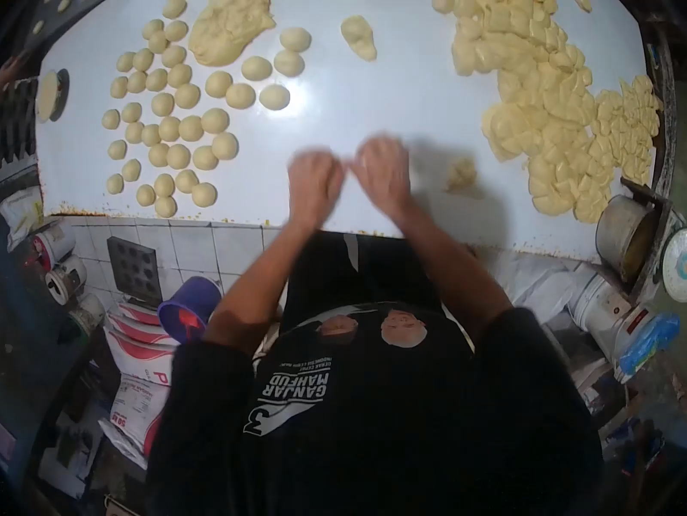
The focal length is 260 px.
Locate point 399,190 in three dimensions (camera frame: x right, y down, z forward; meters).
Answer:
(0.091, -0.111, 0.416)

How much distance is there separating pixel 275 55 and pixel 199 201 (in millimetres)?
302

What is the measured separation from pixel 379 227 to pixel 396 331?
249 millimetres

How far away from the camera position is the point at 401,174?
418 mm

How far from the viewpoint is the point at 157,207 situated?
17.71 inches

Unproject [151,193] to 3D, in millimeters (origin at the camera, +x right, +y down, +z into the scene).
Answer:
(-416, -138, 447)

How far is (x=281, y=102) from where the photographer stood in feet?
1.234

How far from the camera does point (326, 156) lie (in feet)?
1.331

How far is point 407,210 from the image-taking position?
1.373 ft

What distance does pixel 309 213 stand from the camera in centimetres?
42.7

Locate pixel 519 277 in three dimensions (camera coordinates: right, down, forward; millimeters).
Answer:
(661, 77, 831)

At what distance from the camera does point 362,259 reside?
1.060 meters

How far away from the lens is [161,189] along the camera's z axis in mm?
438

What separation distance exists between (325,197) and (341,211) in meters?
0.069

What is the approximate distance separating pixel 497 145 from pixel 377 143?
23.6cm

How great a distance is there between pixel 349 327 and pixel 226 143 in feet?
1.216

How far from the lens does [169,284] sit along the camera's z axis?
1.533m

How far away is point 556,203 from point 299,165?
0.550m
